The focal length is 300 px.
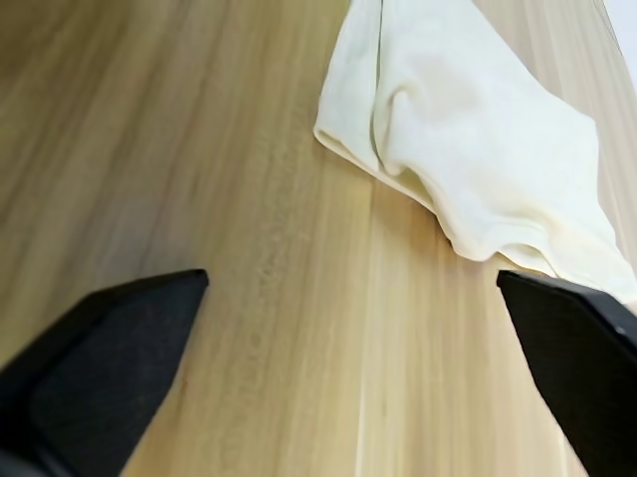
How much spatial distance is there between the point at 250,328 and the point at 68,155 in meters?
0.077

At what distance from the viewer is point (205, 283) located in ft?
0.325

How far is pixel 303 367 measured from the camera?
0.117m

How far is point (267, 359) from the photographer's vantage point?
110mm

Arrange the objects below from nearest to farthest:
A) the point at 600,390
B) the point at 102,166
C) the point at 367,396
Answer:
the point at 600,390 → the point at 102,166 → the point at 367,396

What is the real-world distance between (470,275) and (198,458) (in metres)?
0.165

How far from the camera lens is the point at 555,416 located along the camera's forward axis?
0.071m

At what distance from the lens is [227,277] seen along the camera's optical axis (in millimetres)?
109

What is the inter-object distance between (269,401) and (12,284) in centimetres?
8.1

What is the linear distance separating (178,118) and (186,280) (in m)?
0.068

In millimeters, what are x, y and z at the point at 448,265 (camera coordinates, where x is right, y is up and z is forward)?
(72, -5, 177)

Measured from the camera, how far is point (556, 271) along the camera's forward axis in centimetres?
22.7

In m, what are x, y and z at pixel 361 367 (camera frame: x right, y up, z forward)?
(0.016, -0.048, 0.132)

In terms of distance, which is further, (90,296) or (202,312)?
(202,312)

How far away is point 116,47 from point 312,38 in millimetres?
93

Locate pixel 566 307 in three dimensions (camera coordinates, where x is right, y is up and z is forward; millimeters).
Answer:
(52, -11, 66)

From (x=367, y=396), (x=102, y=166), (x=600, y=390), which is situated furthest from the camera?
(x=367, y=396)

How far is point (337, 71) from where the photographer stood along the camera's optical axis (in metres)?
0.160

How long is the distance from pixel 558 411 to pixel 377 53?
189mm

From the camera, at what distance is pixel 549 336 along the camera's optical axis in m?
0.071

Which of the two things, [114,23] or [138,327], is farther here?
[114,23]

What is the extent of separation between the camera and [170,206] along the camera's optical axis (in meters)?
0.103
